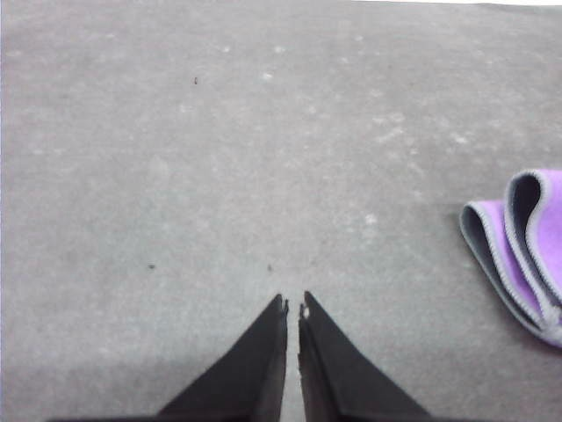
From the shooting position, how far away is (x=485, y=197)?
1.045 feet

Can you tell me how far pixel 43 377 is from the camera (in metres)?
0.199

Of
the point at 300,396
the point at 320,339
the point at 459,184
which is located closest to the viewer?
the point at 320,339

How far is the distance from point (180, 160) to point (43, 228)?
11.0 centimetres

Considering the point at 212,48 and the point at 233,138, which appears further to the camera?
the point at 212,48

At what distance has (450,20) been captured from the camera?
0.615 m

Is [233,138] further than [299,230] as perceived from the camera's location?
Yes

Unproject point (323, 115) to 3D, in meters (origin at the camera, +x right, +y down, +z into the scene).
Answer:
(0.031, -0.094, 0.397)

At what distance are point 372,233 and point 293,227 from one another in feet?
0.185

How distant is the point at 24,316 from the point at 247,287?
124mm

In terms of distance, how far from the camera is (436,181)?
330mm

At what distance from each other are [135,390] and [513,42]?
62.2 centimetres

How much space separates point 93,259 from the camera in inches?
10.00

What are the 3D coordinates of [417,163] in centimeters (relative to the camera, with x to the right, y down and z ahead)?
(10.9, -4.1, 34.7)

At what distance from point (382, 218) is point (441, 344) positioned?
100 mm

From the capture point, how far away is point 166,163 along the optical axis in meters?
0.328

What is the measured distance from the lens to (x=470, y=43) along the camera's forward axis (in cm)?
55.1

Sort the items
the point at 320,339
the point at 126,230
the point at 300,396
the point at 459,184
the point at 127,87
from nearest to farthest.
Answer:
the point at 320,339
the point at 300,396
the point at 126,230
the point at 459,184
the point at 127,87

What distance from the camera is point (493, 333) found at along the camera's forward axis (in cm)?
23.2

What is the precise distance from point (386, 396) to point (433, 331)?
17.3cm

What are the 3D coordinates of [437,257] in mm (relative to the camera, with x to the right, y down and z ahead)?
(99, 32, 271)

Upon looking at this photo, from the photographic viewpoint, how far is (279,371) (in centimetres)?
9.5
